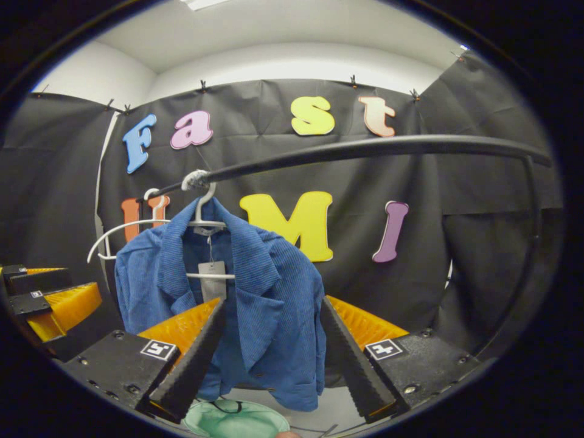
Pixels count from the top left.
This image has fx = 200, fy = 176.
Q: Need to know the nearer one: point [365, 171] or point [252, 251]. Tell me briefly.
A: Pretty sure it's point [252, 251].
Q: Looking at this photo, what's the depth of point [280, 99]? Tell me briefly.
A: Around 757mm.
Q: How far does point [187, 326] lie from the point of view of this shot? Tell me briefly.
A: Somewhere near 93mm.
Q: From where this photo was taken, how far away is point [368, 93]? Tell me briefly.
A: It's 790mm away.
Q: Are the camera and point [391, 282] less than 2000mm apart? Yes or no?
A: yes
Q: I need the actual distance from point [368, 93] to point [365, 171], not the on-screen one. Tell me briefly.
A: I get 560mm.
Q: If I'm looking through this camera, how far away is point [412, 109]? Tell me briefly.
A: Estimated at 791mm.
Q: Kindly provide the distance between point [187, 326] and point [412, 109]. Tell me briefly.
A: Looks like 1314mm.
